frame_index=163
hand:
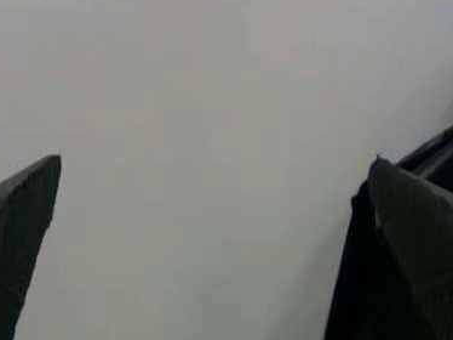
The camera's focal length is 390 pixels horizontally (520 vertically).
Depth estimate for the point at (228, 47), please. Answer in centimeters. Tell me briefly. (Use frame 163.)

Roughly 44.4 cm from the viewpoint.

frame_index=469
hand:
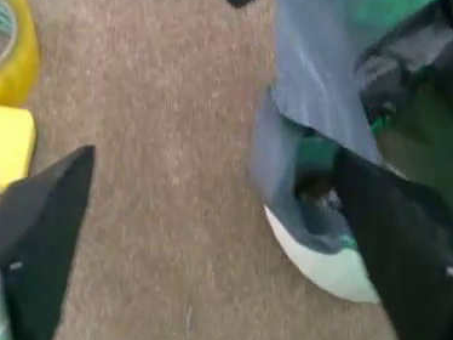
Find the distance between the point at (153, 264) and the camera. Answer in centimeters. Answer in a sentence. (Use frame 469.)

Its depth is about 40.4 cm.

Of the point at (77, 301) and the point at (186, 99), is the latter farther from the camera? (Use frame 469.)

Yes.

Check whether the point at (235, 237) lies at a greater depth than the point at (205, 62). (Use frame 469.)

No.

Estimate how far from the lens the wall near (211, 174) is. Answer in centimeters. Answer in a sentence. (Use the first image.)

The wall near (211, 174) sits about 46.5 cm away.

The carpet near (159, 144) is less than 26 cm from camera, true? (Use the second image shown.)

No.

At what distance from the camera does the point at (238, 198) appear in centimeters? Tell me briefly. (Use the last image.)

Roughly 44.8 cm.

